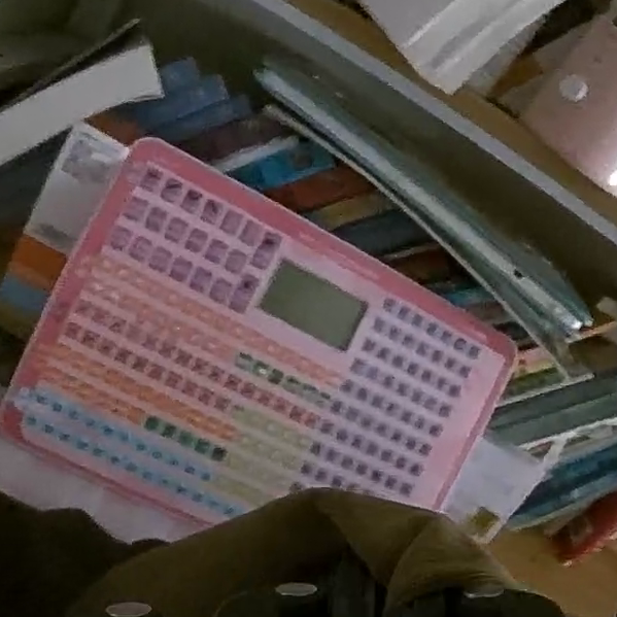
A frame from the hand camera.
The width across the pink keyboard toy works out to 21.2cm.
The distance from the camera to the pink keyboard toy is 49.7cm.
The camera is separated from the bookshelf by 45.8cm.
